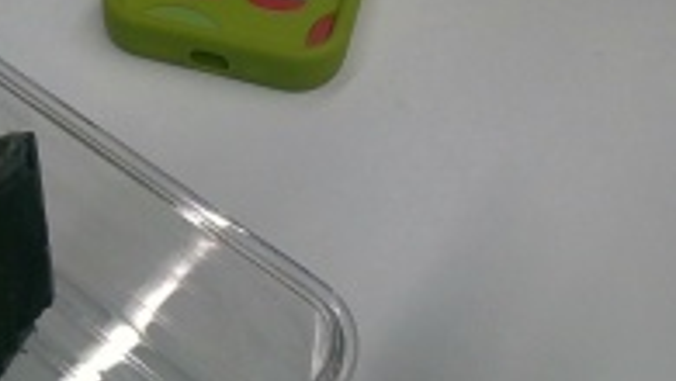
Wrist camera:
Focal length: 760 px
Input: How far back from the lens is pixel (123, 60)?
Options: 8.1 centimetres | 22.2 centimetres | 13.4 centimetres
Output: 22.2 centimetres
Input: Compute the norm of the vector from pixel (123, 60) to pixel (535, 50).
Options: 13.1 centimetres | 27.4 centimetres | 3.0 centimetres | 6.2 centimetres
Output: 13.1 centimetres
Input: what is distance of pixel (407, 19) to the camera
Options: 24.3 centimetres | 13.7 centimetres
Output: 24.3 centimetres
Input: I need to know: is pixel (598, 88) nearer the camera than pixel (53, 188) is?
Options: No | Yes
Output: No
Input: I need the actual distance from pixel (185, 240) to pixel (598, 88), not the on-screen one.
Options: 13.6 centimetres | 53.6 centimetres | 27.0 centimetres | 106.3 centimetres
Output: 13.6 centimetres
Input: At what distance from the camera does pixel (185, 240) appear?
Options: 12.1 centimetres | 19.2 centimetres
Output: 19.2 centimetres
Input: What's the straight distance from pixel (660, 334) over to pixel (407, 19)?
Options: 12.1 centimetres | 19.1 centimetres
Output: 12.1 centimetres
